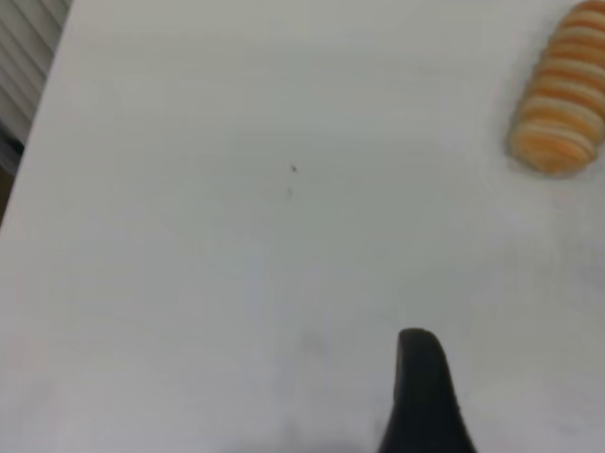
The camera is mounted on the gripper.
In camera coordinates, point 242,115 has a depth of 50.6 centimetres.
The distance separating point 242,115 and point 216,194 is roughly 7.1 centimetres.
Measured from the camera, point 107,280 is 46.5 centimetres away.
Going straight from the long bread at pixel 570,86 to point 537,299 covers 15.5 centimetres.
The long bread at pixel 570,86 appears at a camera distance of 44.7 centimetres.
